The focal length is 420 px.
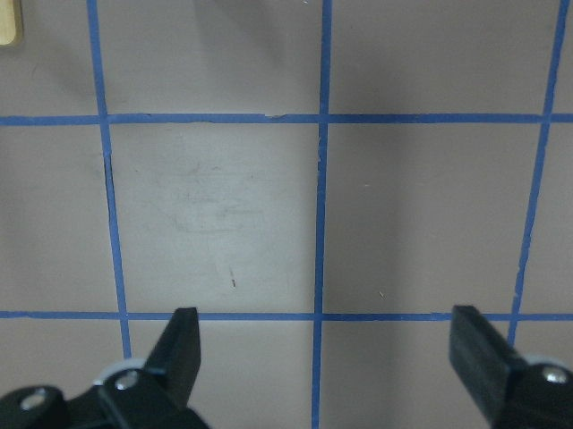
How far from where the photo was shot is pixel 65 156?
1.513ft

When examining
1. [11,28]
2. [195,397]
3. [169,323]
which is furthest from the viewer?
[195,397]

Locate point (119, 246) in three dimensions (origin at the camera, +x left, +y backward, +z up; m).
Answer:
(0.203, -0.487, -0.039)

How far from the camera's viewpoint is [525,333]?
51.2 cm

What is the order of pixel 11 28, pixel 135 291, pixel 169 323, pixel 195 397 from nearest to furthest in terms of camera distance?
pixel 169 323 → pixel 11 28 → pixel 135 291 → pixel 195 397

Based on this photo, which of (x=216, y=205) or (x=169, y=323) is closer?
(x=169, y=323)

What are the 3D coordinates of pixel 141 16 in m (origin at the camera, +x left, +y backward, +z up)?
(0.154, -0.424, 0.200)

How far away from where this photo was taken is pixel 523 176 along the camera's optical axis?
0.462 m

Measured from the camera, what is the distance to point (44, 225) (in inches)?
18.97

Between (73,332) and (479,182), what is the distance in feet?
1.687

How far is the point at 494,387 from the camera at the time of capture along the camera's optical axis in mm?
112

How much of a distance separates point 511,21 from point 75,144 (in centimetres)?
47.5

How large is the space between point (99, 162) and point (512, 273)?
0.490 metres

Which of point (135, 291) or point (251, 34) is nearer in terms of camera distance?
point (251, 34)

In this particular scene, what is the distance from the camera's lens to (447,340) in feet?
1.692

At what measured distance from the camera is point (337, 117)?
17.63 inches

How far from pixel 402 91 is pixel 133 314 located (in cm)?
40.4

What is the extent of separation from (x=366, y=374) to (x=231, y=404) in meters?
0.179

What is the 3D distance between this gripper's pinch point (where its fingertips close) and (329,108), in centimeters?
32.4

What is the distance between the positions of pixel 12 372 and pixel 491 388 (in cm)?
60.9

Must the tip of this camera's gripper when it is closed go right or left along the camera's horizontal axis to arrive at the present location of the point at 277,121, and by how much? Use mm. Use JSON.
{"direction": "left", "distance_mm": 28}

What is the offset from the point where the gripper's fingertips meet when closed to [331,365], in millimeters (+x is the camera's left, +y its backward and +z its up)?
(-36, -367, -154)

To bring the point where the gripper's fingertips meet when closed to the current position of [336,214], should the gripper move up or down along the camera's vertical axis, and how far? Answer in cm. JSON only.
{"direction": "up", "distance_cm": 3.8}

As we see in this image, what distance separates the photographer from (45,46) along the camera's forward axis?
43.2 centimetres

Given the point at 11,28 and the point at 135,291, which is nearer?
the point at 11,28

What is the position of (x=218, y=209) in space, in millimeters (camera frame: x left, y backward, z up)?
(85, -475, 4)

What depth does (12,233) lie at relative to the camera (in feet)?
1.589
